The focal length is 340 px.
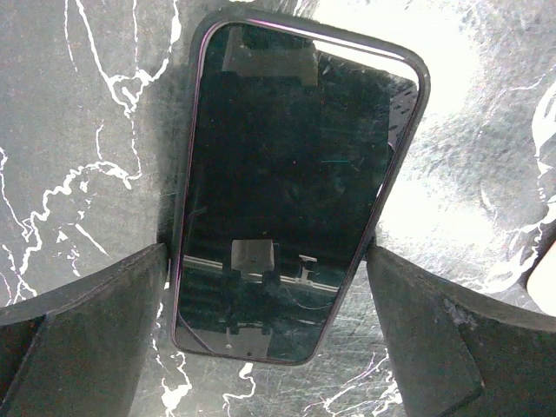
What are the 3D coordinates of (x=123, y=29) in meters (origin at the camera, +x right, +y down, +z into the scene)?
(-0.047, -0.057, 0.106)

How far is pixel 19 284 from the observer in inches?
6.39

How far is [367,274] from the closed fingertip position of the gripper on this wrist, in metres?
0.048

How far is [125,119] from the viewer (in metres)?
0.121

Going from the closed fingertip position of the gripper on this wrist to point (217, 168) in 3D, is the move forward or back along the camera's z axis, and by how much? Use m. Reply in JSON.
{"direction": "back", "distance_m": 0.030}

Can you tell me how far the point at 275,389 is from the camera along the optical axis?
0.202m

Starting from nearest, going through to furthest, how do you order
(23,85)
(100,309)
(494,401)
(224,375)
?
1. (494,401)
2. (100,309)
3. (23,85)
4. (224,375)

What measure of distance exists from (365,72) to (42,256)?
0.156 meters

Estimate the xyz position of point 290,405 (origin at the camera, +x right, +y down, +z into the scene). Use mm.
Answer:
(12, 121, 211)

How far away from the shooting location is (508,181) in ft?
0.434

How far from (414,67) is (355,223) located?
0.057 meters

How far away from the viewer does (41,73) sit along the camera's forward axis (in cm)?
11.3

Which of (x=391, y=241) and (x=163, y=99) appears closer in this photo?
(x=163, y=99)

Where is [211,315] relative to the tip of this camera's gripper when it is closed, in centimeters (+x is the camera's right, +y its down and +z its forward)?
(-2.5, 2.9, 0.5)

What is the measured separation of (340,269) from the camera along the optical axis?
142 millimetres

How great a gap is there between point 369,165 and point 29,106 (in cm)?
12.2

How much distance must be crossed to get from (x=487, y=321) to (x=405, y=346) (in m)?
0.044

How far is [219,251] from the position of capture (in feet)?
0.450

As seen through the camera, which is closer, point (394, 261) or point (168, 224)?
point (394, 261)

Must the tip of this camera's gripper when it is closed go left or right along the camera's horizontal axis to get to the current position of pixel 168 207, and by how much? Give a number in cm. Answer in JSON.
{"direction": "left", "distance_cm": 4.0}

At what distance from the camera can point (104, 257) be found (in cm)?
15.3

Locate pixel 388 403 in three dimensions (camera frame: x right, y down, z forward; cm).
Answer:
(7.3, 11.9, 20.9)

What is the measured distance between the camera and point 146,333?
0.124 meters

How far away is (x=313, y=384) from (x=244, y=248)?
11.3 centimetres

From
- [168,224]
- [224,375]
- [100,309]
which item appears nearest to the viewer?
[100,309]

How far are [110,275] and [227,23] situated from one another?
82mm

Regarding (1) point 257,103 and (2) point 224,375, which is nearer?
(1) point 257,103
